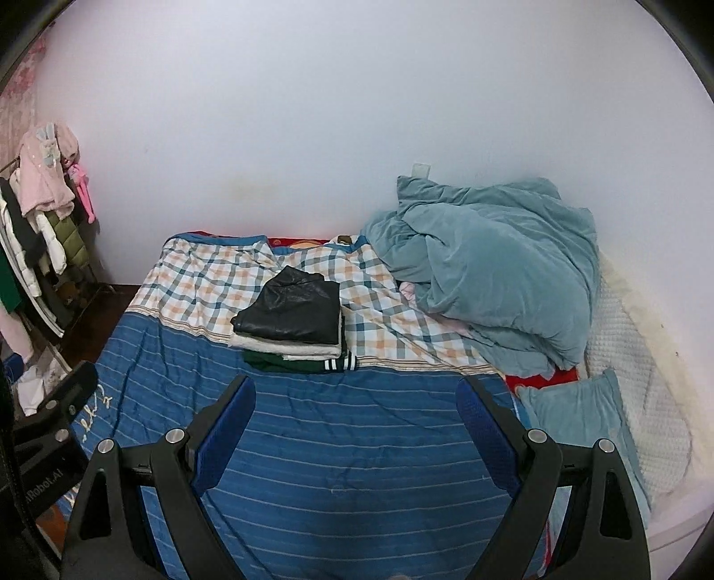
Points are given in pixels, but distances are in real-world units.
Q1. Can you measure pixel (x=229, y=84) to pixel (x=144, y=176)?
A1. 67.4 centimeters

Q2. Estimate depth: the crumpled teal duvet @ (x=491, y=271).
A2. 72.2 centimeters

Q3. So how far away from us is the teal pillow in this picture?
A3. 62.8 centimeters

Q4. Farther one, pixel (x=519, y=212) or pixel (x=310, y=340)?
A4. Pixel (x=519, y=212)

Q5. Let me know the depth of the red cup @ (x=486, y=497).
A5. I can't see the red cup here.

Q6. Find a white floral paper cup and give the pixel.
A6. I can't see the white floral paper cup here.

